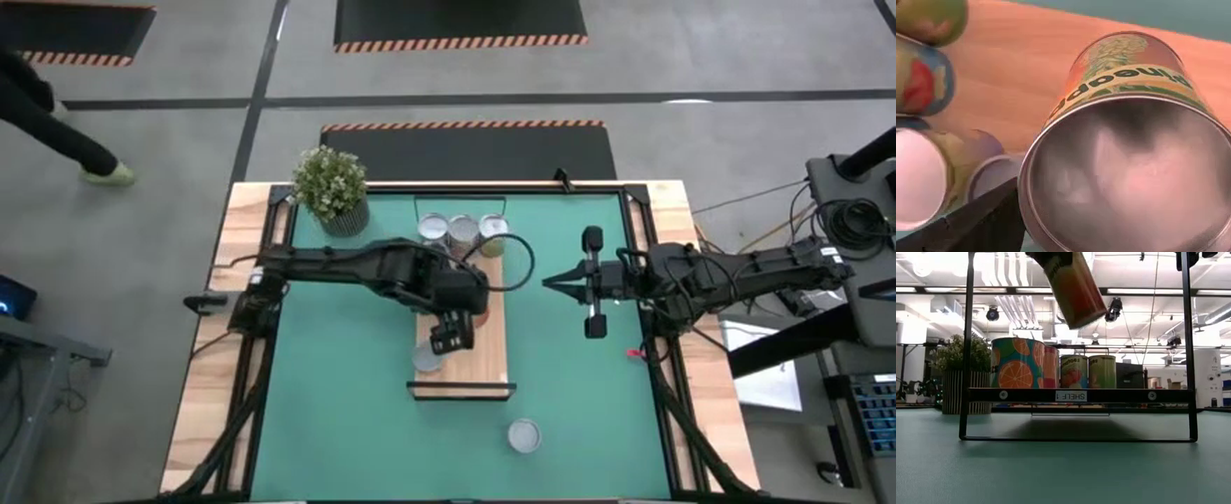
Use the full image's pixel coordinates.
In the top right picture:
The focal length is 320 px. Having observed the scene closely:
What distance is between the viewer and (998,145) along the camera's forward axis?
0.30m

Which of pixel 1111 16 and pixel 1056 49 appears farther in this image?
pixel 1111 16

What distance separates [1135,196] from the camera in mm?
101

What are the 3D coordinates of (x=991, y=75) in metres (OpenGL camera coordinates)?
(-0.067, 0.047, -0.313)

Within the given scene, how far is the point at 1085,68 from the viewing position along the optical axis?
117mm

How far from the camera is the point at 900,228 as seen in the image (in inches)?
8.67

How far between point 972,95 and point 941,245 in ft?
0.87

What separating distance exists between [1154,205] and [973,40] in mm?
268

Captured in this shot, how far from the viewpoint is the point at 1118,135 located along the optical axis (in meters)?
0.10

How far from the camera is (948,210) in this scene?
231 mm

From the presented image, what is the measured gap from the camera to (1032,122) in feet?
0.99

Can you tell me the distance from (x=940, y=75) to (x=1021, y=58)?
7.3cm

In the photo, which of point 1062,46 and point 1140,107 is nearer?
point 1140,107

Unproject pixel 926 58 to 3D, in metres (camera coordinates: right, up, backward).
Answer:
(-0.113, 0.056, -0.283)

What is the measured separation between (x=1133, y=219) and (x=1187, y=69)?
0.688 ft

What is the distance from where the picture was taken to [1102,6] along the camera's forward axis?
331 mm

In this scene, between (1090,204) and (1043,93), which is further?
(1043,93)

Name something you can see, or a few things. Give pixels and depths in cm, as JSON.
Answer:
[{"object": "orange-labelled cylindrical tin can", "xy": [1132, 166], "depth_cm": 10.1}]
